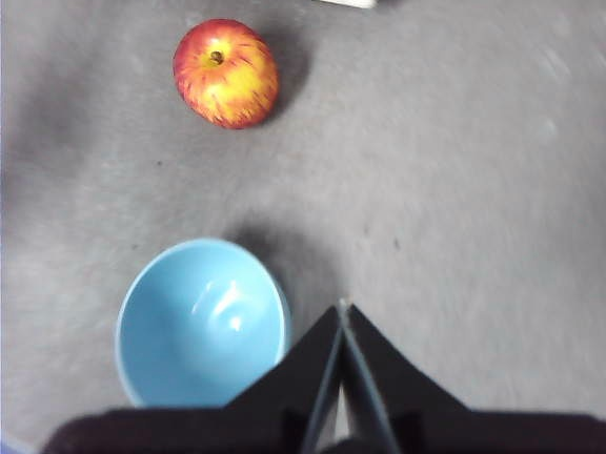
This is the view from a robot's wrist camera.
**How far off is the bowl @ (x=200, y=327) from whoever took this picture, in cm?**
Depth: 36.7 centimeters.

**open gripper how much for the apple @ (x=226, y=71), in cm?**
Somewhere near 8.0 centimeters.

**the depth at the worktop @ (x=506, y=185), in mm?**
Around 325 millimeters.

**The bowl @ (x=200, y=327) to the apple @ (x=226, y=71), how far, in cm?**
19.2 centimeters or so.

